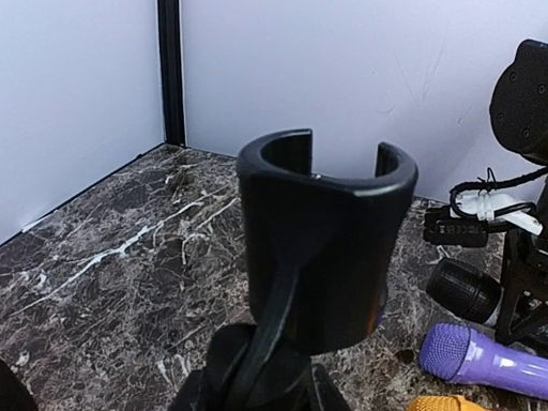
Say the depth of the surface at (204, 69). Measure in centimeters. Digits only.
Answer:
63.9
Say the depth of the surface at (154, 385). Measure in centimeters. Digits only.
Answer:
25.2
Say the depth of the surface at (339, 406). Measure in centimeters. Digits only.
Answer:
7.1
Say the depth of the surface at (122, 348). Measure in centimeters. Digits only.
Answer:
27.8
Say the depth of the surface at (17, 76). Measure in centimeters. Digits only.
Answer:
36.8
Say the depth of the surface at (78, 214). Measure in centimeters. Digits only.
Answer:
44.4
